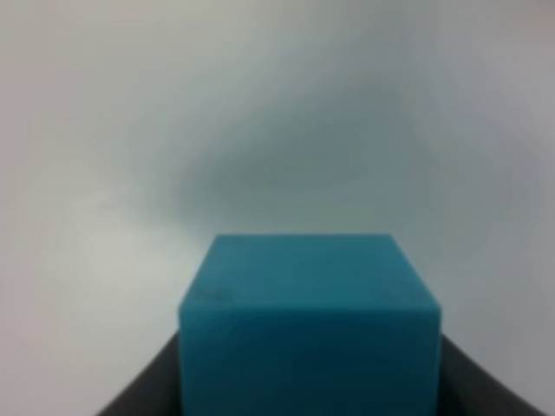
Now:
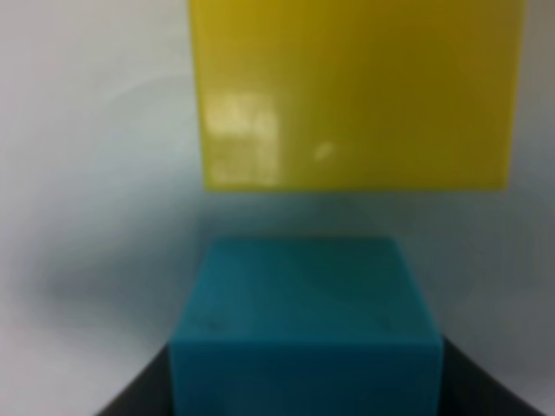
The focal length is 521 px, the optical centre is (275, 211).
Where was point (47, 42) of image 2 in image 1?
out of view
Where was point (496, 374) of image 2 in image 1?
on the gripper
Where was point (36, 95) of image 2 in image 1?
out of view
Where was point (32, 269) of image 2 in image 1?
out of view
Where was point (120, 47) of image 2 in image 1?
out of view
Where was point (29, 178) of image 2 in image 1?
out of view
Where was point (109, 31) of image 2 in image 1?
out of view
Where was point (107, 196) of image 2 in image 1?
out of view
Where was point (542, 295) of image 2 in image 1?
out of view
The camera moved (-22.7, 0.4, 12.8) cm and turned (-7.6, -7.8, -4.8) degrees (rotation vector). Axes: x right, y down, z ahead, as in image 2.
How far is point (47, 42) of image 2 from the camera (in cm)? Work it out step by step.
In image 1: out of view, so can't triangulate
Estimated depth ≈ 10.2 cm
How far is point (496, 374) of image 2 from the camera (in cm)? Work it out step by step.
In image 1: it moves with the camera, so can't triangulate
Estimated depth ≈ 11.6 cm
